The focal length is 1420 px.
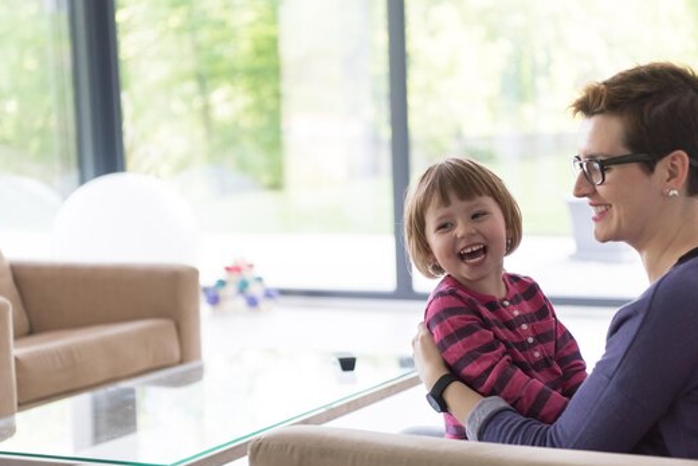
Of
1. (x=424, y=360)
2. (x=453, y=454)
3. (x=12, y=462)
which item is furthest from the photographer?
(x=12, y=462)

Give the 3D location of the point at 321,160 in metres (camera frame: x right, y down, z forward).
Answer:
(-0.14, -0.37, 7.20)

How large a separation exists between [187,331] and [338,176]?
8.81ft

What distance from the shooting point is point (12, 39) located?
280 inches

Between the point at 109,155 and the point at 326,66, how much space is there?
1352 millimetres

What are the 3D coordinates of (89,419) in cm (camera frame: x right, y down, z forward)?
(-64, 46, 351)

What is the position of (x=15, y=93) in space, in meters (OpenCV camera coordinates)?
(-1.67, -0.70, 7.14)

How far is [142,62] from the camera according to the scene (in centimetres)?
752

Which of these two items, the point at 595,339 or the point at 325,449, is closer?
the point at 325,449

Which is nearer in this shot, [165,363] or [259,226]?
[165,363]

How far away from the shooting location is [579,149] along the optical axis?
6.81 ft

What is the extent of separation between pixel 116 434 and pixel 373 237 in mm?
3910

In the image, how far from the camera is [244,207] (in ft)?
24.3

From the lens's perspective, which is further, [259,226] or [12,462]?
[259,226]

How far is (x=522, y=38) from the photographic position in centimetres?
659

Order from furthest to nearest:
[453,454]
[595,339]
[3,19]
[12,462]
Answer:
[3,19] > [595,339] > [12,462] > [453,454]

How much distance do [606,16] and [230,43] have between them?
1.99m

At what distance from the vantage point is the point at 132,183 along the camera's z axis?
21.3ft

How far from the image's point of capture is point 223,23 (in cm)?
729

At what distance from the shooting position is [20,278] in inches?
190

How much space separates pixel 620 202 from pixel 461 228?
0.43m

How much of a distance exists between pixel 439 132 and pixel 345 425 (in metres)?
2.60

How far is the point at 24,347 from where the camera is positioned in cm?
428
